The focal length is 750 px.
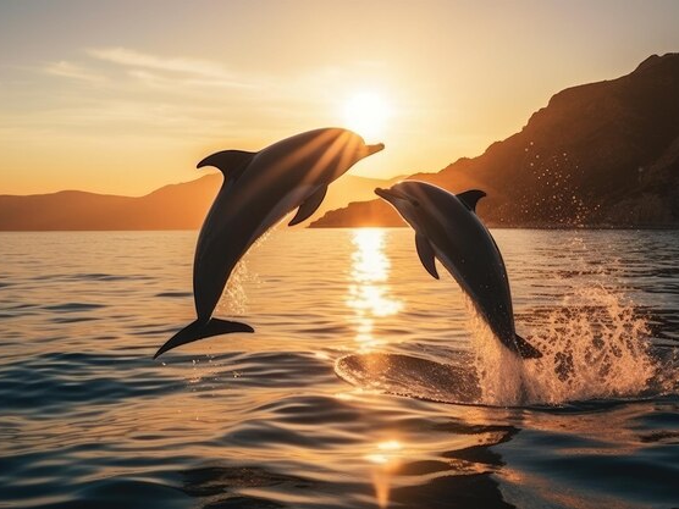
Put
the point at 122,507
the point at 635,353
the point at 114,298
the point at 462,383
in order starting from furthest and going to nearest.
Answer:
1. the point at 114,298
2. the point at 635,353
3. the point at 462,383
4. the point at 122,507

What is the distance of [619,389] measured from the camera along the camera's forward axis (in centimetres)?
1203

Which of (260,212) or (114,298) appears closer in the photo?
(260,212)

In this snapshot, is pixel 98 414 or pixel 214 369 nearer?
pixel 98 414

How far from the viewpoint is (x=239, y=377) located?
13.2m

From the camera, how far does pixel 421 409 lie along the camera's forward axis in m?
10.6

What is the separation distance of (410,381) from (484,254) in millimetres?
3964

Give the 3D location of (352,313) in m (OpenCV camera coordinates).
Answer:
(0.39, 1.81, 23.26)

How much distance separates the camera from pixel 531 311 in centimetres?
2337

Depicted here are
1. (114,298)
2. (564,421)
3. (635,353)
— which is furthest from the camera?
(114,298)

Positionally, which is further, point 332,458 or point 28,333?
point 28,333

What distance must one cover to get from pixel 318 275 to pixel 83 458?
106 feet

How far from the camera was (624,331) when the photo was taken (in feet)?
61.7

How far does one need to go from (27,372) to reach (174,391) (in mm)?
3181

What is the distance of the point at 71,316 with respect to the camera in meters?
21.6

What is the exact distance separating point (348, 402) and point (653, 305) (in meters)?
16.8

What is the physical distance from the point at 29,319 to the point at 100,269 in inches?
944

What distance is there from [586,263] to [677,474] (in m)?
44.2

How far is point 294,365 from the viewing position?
1431 cm

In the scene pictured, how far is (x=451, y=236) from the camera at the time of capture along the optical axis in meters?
9.45

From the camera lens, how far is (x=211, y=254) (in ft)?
24.2

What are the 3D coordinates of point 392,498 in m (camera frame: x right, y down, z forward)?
(0.49, 2.25, 6.96)

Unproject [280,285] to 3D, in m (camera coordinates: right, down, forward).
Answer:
(-2.59, 1.34, 32.97)
